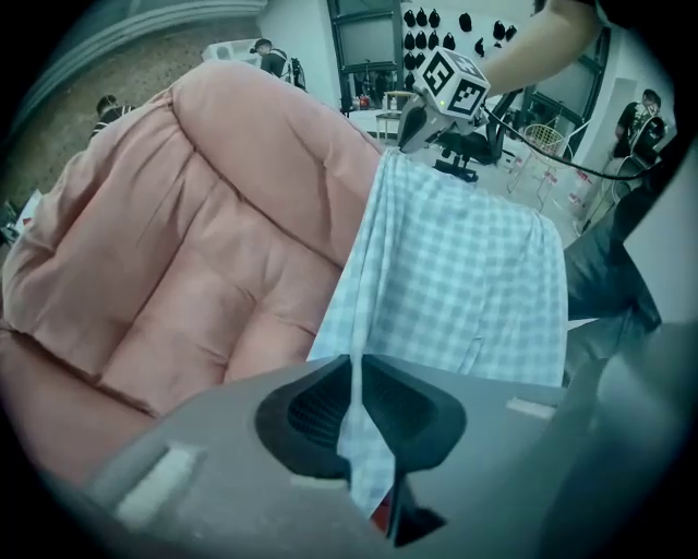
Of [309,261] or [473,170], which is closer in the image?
[309,261]

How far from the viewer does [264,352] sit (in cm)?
23.0

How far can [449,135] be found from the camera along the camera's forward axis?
830mm

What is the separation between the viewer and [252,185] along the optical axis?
21.1 centimetres

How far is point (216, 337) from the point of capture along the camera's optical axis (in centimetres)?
18.6

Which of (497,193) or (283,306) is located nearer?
(283,306)

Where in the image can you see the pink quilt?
(184, 251)

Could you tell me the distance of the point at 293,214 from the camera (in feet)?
0.819

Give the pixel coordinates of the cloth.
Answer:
(469,272)

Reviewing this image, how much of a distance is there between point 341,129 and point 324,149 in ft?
0.131

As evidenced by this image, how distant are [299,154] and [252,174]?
7.7 centimetres

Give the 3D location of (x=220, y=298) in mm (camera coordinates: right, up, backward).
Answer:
(-189, -36, -199)

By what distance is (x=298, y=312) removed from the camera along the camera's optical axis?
10.83 inches

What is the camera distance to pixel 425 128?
0.205m

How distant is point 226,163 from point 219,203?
0.064m

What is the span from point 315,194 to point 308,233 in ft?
0.215

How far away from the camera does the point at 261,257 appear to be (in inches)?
9.29

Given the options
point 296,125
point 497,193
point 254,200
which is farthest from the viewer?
point 497,193

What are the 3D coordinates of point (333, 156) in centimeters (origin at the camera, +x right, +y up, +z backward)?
(-2.8, 16.9, -20.8)
